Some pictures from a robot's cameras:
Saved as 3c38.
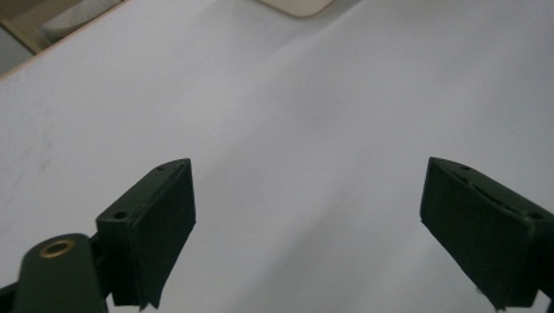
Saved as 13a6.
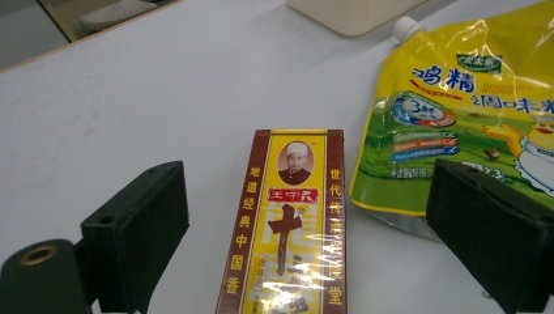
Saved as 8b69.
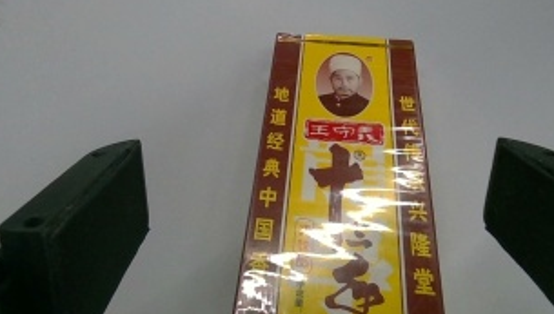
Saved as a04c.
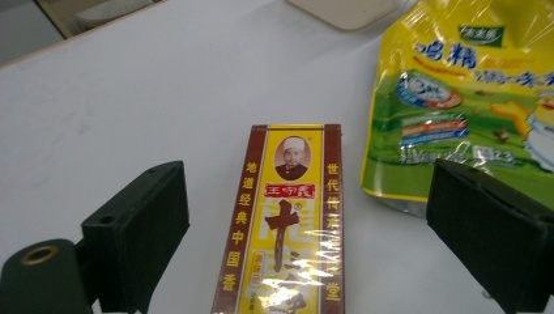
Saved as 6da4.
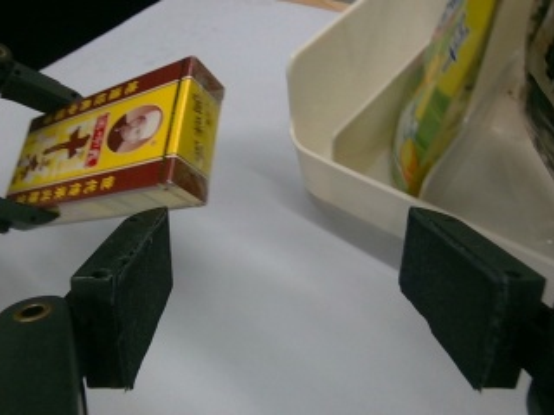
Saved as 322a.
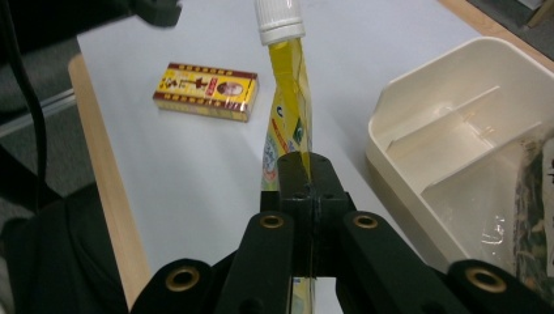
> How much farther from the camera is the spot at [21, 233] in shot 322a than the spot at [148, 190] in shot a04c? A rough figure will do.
32 centimetres.
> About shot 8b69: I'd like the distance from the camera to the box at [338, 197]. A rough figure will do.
13 centimetres.
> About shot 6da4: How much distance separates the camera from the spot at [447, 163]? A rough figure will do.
23 centimetres.
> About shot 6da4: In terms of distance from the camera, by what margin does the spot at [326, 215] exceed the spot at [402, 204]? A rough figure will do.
6 centimetres.
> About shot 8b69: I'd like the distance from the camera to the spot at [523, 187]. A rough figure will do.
8 centimetres.
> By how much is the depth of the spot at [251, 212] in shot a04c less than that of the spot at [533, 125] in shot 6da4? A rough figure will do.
6 centimetres.
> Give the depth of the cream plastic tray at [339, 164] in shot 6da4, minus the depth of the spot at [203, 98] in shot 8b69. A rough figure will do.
3 centimetres.
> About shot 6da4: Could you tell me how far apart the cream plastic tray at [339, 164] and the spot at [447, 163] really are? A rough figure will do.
7 centimetres.
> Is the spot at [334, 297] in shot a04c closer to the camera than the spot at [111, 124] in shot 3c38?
Yes.
